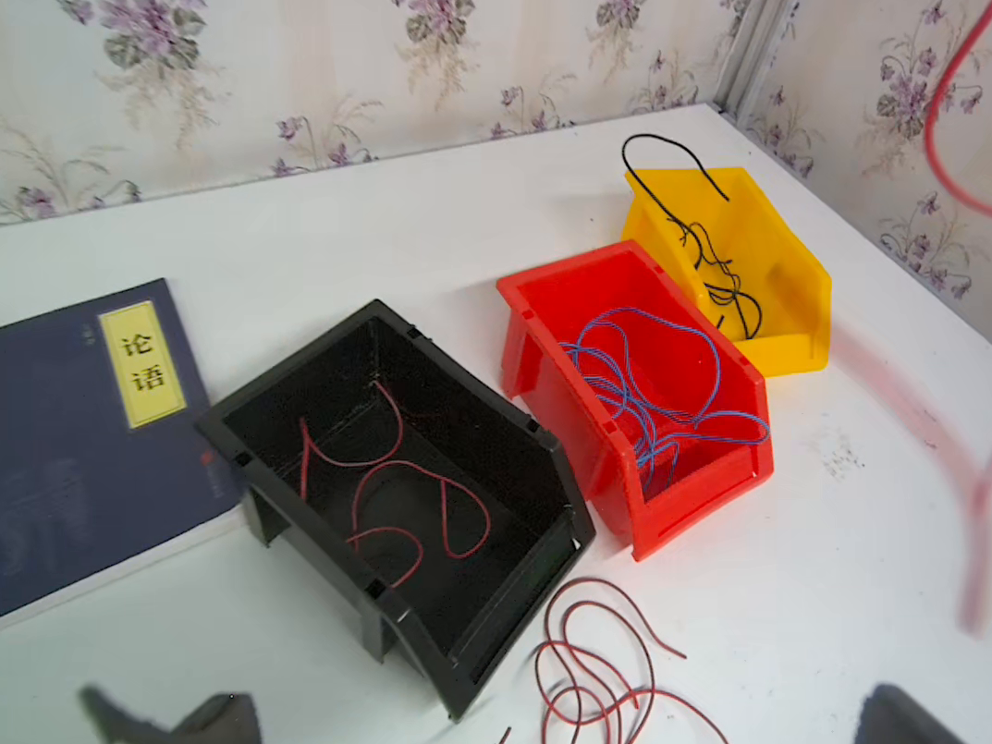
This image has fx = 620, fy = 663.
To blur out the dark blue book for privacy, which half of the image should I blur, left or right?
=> Left
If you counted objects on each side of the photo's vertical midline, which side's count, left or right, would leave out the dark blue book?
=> Right
